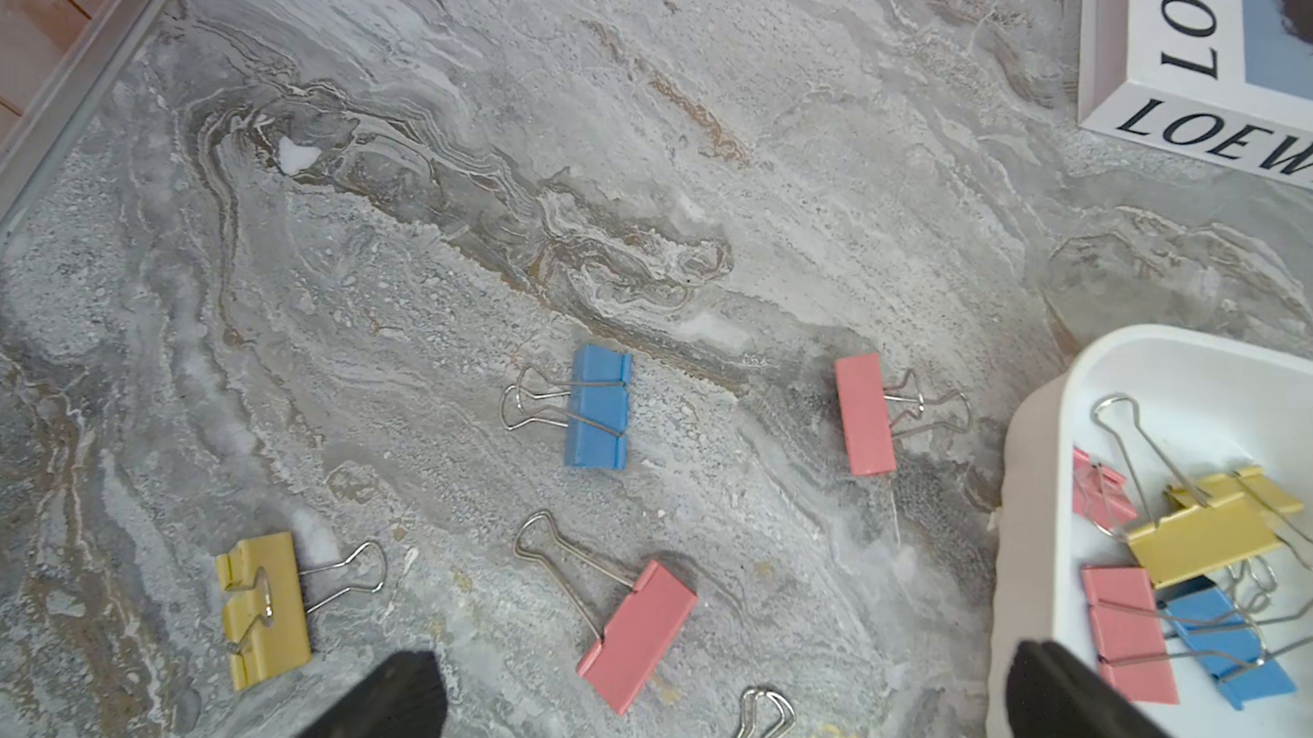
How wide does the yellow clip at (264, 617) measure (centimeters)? ~3.3 centimeters
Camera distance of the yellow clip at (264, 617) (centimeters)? ~22.7 centimeters
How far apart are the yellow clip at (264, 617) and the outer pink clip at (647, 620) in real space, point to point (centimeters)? ~14.3 centimeters
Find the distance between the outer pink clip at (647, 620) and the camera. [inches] ~9.7 inches
